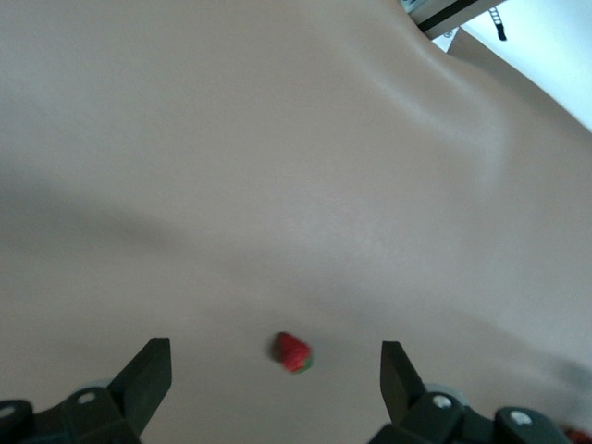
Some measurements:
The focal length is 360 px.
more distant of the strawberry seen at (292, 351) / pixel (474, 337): Pixel (474, 337)
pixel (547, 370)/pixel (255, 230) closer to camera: Pixel (255, 230)
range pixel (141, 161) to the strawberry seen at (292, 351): 0.22 m
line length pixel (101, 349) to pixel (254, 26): 0.31 m
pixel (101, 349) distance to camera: 0.30 m
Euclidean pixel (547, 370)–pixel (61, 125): 0.63 m
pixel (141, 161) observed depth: 0.30 m
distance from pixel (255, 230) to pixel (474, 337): 0.31 m
